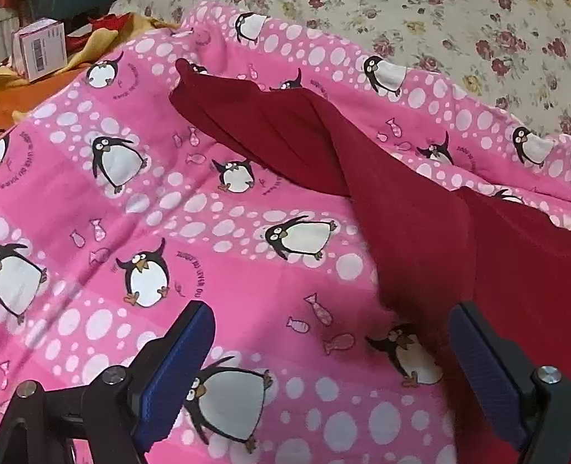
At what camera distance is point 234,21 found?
388mm

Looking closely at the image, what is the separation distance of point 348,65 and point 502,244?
258 mm

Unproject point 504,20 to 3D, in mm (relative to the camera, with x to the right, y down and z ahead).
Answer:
(263, -264, 299)

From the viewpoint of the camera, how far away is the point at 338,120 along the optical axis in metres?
0.224

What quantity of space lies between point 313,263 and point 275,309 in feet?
0.148

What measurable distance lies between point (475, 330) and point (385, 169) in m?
0.144

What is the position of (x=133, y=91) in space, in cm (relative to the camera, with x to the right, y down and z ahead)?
(-15.3, -13.3, 29.2)

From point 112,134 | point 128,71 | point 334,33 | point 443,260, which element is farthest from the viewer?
point 334,33

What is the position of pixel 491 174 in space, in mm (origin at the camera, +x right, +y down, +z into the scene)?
(232, -64, 333)

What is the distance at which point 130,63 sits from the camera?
0.301 m

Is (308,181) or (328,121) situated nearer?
(328,121)

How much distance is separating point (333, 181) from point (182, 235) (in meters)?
0.134

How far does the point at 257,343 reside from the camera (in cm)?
19.2

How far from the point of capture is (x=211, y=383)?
0.563ft

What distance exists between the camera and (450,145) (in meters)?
0.343

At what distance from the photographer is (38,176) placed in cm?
21.1

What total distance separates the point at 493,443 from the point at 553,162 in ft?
1.046

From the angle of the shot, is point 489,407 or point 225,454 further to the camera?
point 225,454

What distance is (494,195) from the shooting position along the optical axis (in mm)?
321

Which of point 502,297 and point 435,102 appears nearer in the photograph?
point 502,297

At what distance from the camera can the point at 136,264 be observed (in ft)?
0.776

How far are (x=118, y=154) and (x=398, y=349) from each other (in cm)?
26.4

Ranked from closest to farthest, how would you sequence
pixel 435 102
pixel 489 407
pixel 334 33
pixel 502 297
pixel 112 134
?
pixel 489 407, pixel 502 297, pixel 112 134, pixel 435 102, pixel 334 33
